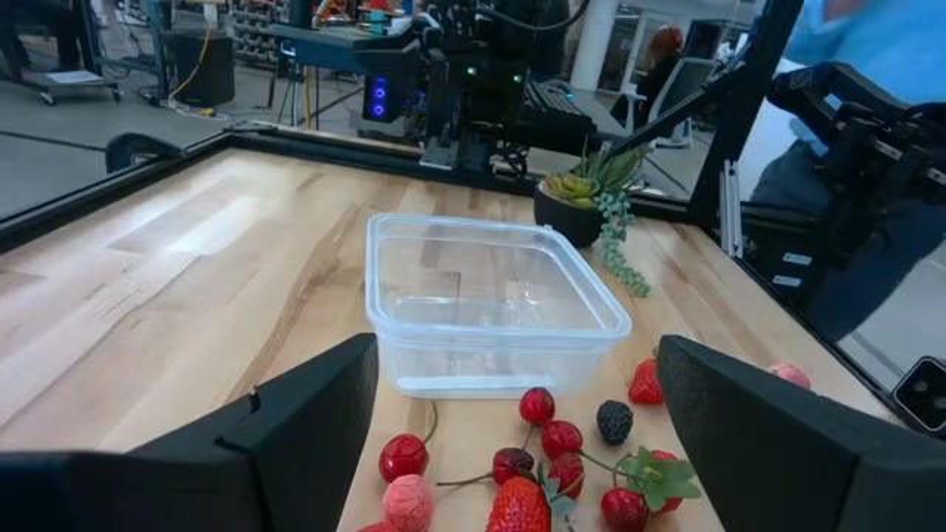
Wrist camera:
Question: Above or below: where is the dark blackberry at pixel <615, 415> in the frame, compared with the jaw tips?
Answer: The dark blackberry at pixel <615, 415> appears below the jaw tips in the frame.

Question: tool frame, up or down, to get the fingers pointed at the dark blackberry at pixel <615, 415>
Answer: To aim directly at the dark blackberry at pixel <615, 415>, the end effector must shift, in its own frame, down.

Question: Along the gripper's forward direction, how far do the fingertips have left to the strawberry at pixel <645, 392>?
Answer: The along-axis distance from the fingertips to the strawberry at pixel <645, 392> works out to 197 millimeters.

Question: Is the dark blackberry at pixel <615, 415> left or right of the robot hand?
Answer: The lateral correction needed for the dark blackberry at pixel <615, 415> is to the right.

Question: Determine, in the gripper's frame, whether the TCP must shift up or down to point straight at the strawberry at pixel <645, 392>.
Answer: For pointing at the strawberry at pixel <645, 392>, the required vertical shift in gripper coordinates is down.

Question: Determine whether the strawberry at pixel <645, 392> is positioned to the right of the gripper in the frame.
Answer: yes

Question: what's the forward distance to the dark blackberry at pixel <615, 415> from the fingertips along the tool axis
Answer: For the fingertips to be even with the dark blackberry at pixel <615, 415>, the arm must advance 158 millimeters.

